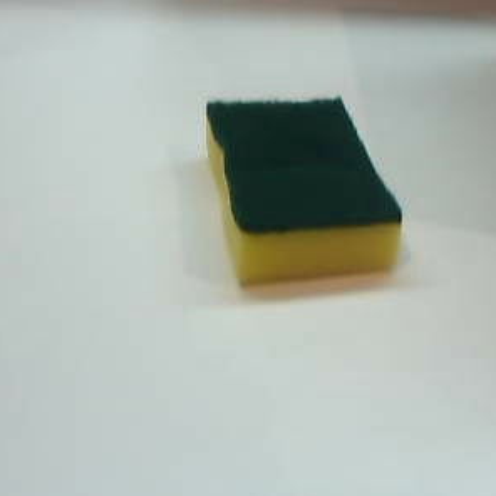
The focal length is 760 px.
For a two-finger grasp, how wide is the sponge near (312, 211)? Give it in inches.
2.7 inches

